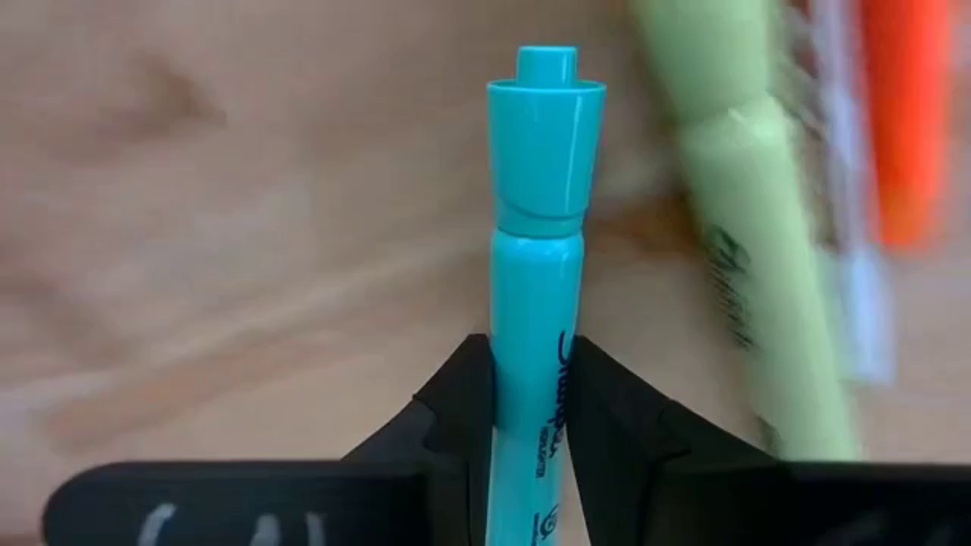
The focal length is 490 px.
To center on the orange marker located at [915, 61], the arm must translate right.
